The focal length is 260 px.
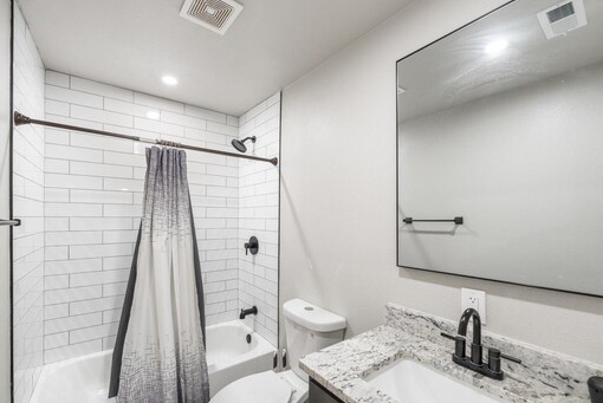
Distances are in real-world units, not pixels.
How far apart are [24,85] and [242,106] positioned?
4.74 ft

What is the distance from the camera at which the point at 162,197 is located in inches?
61.9

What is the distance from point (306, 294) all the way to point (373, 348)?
74 centimetres

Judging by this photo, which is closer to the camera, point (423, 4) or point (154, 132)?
point (423, 4)

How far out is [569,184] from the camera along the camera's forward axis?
866 mm

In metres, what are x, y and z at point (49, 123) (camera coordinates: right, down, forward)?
(-1.27, -0.38, 1.26)

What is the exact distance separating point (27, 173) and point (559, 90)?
2353mm

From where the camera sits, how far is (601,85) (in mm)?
840

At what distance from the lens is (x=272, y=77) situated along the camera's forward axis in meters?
1.91

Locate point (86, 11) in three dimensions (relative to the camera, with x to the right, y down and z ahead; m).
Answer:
(-1.04, -0.91, 1.26)

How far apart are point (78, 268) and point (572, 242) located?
8.55 ft

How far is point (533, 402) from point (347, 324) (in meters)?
0.81

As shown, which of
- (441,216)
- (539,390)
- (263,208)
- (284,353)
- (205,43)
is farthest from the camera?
(263,208)

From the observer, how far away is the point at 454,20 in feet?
3.87

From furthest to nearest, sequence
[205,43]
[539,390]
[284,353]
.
1. [284,353]
2. [205,43]
3. [539,390]

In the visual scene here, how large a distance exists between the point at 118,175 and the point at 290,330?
5.63ft

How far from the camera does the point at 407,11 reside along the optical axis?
1.34 metres

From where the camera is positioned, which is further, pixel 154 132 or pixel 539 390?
pixel 154 132

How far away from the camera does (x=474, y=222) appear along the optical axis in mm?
1049

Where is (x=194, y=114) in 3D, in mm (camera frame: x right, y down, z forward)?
(-976, -770, 2357)

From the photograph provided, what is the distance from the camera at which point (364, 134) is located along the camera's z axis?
1470 millimetres

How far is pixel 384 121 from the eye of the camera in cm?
138
